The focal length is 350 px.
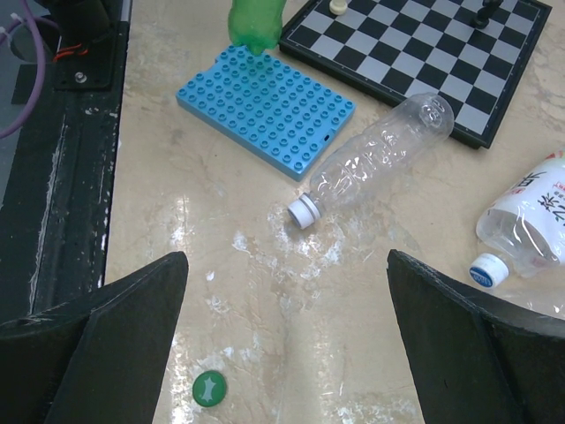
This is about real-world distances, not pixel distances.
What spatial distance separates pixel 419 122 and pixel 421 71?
0.123 m

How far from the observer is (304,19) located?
48.9cm

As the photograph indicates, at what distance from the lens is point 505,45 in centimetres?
49.2

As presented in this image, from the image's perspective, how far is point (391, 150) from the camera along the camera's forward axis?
36.6 cm

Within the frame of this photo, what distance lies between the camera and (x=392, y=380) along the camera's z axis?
0.329 meters

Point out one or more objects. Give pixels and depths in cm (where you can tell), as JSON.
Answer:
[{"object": "labelled bottle", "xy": [530, 222], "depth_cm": 32.4}, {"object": "white cap", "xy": [306, 213], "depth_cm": 35.7}, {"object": "blue-and-white cap", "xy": [487, 271], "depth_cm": 32.5}, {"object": "clear bottle", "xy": [380, 150]}, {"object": "loose green cap", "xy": [209, 387], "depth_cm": 30.7}]

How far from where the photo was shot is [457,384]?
88mm

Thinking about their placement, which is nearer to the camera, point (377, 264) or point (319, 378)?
point (319, 378)

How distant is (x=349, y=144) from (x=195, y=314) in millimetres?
237

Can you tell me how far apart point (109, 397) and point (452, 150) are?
453 mm

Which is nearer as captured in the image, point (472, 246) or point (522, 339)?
point (522, 339)

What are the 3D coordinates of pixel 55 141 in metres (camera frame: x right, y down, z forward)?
(-0.276, -0.089, 0.404)

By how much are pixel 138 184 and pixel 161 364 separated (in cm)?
31.6

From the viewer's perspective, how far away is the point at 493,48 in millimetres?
488

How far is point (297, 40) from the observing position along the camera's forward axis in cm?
47.2

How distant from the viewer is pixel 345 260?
37.4 centimetres

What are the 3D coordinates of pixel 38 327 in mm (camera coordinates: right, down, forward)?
(-51, 22, 70)

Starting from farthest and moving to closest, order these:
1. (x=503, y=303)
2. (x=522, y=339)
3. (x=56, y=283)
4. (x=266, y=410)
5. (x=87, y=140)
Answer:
(x=87, y=140)
(x=56, y=283)
(x=266, y=410)
(x=503, y=303)
(x=522, y=339)
